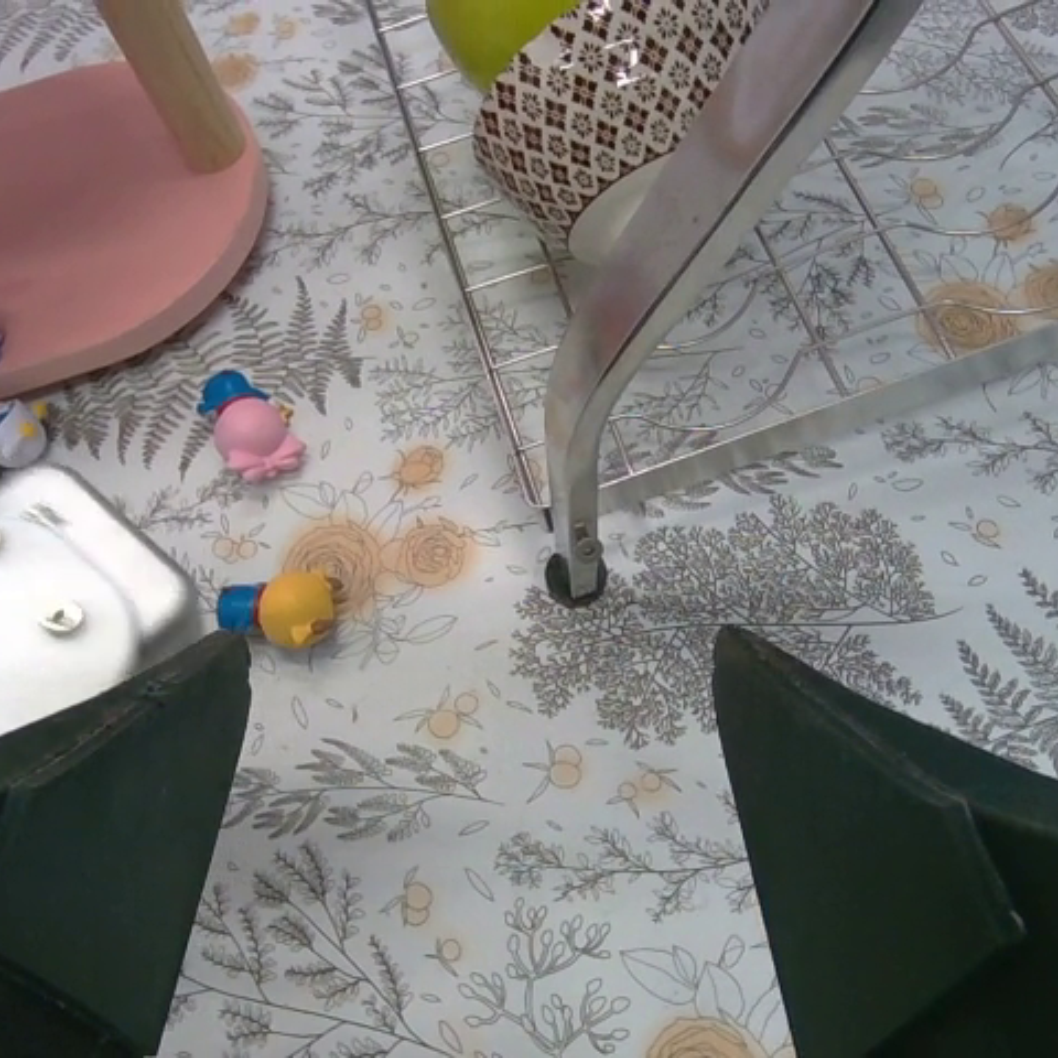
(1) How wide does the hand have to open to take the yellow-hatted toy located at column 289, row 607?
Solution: 2.5 centimetres
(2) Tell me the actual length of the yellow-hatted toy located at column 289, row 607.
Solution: 4.4 centimetres
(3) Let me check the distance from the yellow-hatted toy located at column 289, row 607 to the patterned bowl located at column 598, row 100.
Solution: 19.9 centimetres
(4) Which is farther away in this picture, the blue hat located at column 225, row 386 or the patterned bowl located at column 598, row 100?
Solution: the blue hat
